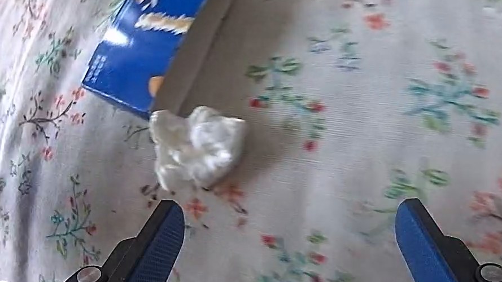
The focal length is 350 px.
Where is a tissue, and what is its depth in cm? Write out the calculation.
Pixel: (199, 149)
Edge pixels: (196, 108), (203, 187)
Size in pixels = sqrt((203 - 196)**2 + (187 - 108)**2) = 79 px
True size ~ 3.7 cm
Depth = focal length * true size / size in pixels = 350 * 3.7 / 79 = 16.4 cm
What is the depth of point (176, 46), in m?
0.160
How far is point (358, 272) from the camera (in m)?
0.138
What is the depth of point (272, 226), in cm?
15.1
